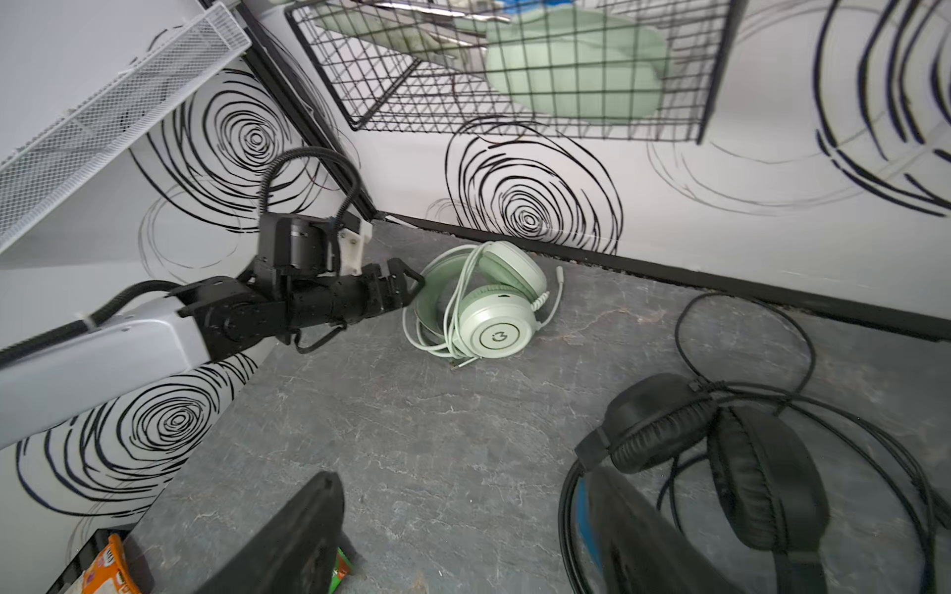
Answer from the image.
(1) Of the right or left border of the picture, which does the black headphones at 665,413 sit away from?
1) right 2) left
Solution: 2
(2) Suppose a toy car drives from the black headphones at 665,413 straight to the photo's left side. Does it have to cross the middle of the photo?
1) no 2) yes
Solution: 2
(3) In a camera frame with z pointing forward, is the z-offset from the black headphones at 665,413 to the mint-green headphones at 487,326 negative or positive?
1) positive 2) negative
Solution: 1
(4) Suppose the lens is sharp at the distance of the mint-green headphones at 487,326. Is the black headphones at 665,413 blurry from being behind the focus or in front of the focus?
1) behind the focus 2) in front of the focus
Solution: 2
